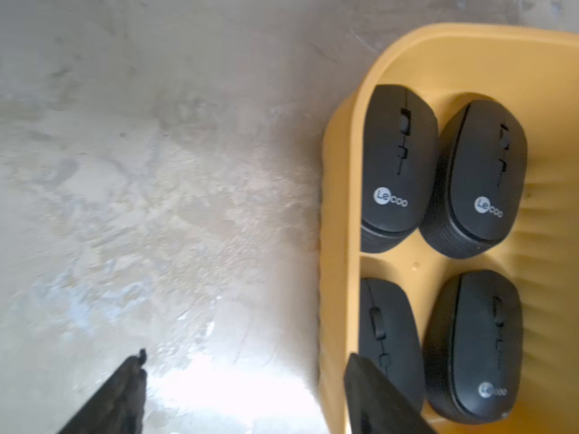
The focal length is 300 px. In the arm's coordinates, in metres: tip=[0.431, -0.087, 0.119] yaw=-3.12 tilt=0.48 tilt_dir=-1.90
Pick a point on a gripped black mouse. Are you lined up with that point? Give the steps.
Gripped black mouse: at (474, 333)
Where the gripper would land: (226, 285)
Error right in the picture: about 0.150 m
Error up in the picture: about -0.027 m
Picture right, in the arm's axes = (cos(yaw), sin(yaw)) = (cos(-3.12), sin(-3.12)) = (-1.000, -0.022)
Picture up, in the arm's axes = (-sin(yaw), cos(yaw)) = (0.022, -1.000)
Move = error right * picture right + error up * picture up = 0.150 * (-1.000, -0.022) + (-0.027) * (0.022, -1.000) = (-0.151, 0.024) m
New position = tip + move = (0.431, -0.087) + (-0.151, 0.024) = (0.280, -0.063) m
Distance to move = sqrt((-0.151)^2 + 0.024^2) = 0.153 m
Lined up (within 0.02 m)? 0.153 >= 0.02, so no
